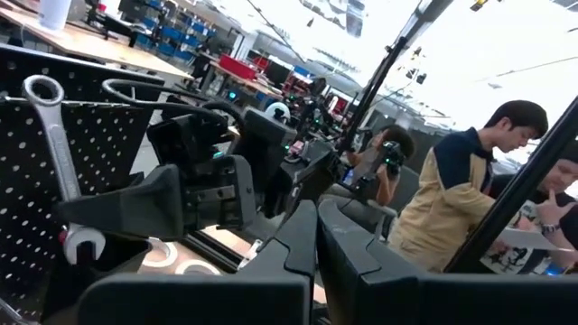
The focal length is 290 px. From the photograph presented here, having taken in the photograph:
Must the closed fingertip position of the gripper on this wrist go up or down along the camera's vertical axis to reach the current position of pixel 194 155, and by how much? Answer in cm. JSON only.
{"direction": "up", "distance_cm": 2.8}

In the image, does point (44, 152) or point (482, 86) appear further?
point (482, 86)

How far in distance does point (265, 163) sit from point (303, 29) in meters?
5.335

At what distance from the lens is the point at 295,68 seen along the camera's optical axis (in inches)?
206.08

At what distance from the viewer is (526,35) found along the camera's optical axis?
328.5cm

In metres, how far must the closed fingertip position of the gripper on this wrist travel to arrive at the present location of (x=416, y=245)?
1.565

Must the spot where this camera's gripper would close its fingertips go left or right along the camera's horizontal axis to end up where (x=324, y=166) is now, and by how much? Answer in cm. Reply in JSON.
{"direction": "right", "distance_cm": 5.2}

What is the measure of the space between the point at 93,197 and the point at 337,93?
5213mm

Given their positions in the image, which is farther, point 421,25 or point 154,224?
point 421,25

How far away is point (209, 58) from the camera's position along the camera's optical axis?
16.088ft

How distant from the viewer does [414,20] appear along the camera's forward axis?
265.6 centimetres

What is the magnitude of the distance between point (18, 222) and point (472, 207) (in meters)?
1.466

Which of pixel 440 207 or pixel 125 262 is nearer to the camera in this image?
pixel 125 262

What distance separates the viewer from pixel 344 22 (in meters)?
4.919

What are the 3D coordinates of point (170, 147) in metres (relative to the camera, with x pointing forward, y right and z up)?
(0.284, -0.117, 0.017)

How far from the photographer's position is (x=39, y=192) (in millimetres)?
316

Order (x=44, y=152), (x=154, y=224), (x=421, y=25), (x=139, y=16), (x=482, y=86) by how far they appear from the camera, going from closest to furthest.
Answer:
(x=154, y=224) < (x=44, y=152) < (x=421, y=25) < (x=139, y=16) < (x=482, y=86)

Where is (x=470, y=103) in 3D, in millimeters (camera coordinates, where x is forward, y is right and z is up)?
(4669, 2883, 991)

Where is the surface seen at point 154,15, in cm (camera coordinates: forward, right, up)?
(431.6, -202.5, 222.1)

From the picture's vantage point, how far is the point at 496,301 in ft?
0.119

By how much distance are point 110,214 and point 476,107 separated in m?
5.502

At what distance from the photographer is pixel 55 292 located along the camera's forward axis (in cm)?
38.0

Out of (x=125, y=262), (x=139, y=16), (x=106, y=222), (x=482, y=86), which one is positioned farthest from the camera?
(x=482, y=86)

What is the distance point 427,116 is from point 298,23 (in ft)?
8.990

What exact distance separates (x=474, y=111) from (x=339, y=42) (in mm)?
2491

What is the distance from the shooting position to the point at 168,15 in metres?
4.652

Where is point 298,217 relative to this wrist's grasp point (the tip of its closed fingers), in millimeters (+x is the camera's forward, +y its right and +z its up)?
(-20, -8, 3)
